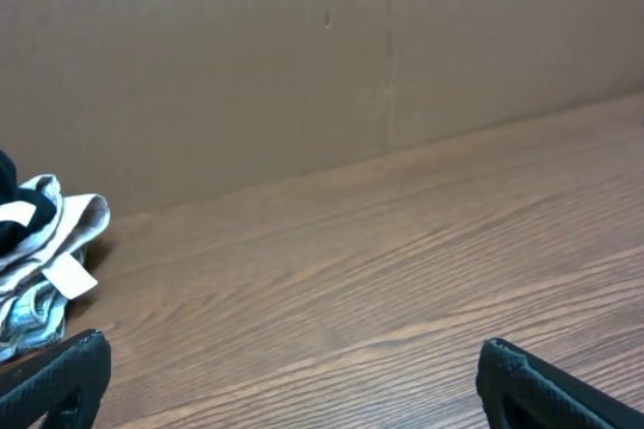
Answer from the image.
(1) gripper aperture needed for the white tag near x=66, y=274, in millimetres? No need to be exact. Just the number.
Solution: 45
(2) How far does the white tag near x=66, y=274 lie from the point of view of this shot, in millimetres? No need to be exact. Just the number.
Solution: 395
